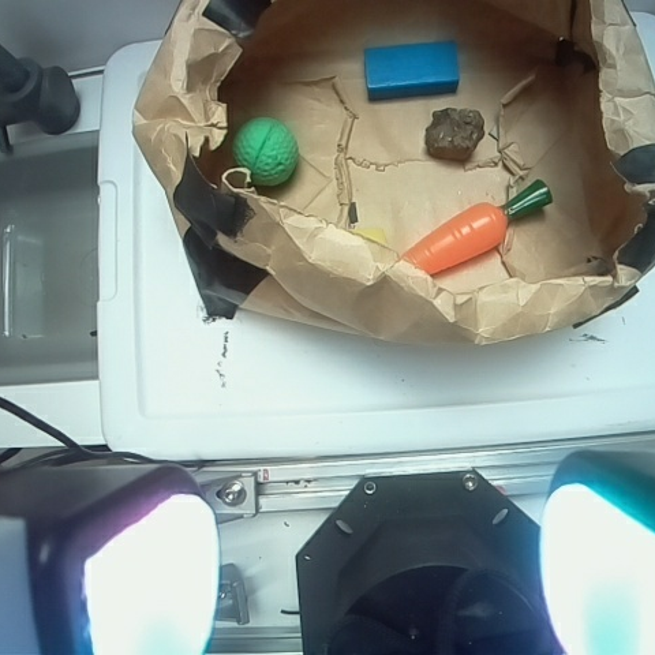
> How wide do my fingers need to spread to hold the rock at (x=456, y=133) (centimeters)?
3.7 cm
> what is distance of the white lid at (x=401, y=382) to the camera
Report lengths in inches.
11.6 in
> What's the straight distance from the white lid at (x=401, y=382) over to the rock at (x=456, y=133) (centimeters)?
16.6 cm
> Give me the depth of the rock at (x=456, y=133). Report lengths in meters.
0.287 m
